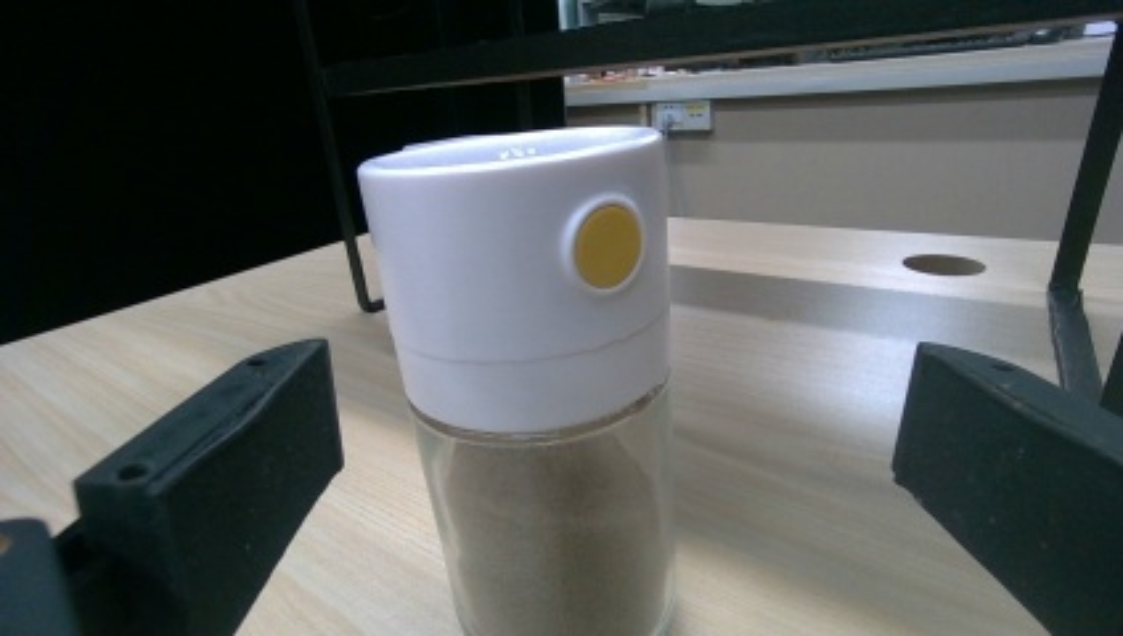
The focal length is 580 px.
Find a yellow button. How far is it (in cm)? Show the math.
Location: (610, 239)
Opposite edges: (607, 205), (607, 287)
Size in pixels = 287 − 205 = 82 px
True size ≈ 1.3 cm
Depth = focal length × true size ÷ size in pixels = 580 × 1.3 ÷ 82 = 9.2 cm
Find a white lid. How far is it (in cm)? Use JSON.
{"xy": [517, 218], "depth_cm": 8.6}
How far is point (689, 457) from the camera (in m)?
0.25
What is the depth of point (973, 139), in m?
1.37
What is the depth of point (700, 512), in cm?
21.6
